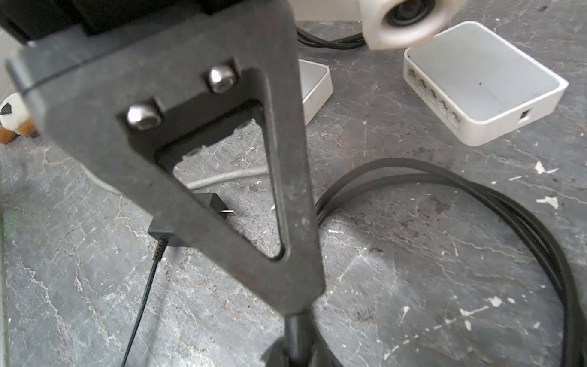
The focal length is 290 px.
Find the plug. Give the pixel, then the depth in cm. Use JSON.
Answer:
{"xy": [295, 338], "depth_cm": 8.7}

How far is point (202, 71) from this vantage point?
2.85 inches

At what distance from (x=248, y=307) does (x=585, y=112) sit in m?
0.271

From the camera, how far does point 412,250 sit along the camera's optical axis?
18.3 centimetres

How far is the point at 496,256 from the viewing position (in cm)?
16.7

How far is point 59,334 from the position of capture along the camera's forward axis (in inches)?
9.00

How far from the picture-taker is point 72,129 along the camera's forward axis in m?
0.065

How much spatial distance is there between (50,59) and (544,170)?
9.90 inches

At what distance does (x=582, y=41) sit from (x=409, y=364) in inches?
11.08

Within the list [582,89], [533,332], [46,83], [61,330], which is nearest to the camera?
[46,83]

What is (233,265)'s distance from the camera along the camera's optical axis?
3.04 inches

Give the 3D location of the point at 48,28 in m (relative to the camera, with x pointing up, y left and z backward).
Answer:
(0.032, 0.053, -0.066)

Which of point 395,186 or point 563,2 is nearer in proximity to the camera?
point 395,186

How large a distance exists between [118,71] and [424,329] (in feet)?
0.581

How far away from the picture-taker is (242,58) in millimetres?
74

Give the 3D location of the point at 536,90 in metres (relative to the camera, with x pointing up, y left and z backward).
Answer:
(0.060, -0.168, -0.195)

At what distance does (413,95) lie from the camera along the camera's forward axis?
25.7 centimetres

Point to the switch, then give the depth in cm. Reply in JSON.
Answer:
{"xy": [486, 76], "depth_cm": 21.4}

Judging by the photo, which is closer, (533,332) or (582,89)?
(533,332)
